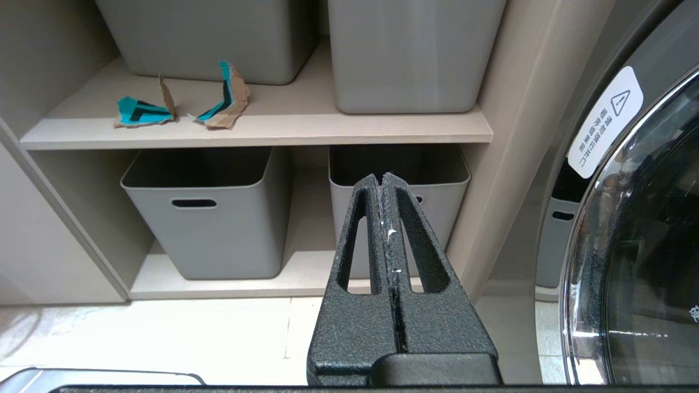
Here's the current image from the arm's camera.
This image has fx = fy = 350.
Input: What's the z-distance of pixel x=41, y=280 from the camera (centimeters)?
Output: 72.0 centimeters
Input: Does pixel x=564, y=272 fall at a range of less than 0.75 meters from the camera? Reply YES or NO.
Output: YES
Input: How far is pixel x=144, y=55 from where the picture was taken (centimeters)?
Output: 64.7 centimeters
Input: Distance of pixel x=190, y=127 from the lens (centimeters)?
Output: 55.5 centimeters
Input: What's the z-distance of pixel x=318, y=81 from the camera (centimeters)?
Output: 67.1 centimeters
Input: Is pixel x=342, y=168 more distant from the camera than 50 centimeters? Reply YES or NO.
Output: YES
